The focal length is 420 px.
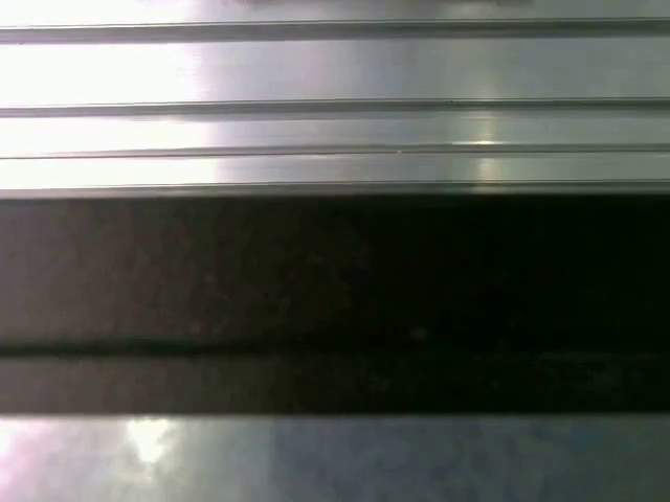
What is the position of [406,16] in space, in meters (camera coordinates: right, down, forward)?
(0.036, -0.116, 0.200)

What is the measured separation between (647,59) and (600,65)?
0.02 metres

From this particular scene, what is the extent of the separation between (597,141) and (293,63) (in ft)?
0.51

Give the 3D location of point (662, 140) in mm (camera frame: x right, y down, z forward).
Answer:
(164, -57, 204)

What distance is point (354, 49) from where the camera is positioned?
0.20m

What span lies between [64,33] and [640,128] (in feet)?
0.94

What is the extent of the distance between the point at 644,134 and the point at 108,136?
0.874 feet

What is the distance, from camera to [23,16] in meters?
0.20

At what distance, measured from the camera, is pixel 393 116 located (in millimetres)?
204

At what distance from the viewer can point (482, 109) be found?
203 mm

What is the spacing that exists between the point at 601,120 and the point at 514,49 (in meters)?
0.06

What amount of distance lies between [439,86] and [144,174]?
5.98 inches

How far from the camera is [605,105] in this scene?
8.01 inches

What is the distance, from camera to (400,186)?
0.673ft

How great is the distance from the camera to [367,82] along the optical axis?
7.97 inches

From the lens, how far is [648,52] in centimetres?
20.2

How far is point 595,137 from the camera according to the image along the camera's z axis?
0.670 feet

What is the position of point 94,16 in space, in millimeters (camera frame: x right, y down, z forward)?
(-116, -117, 201)
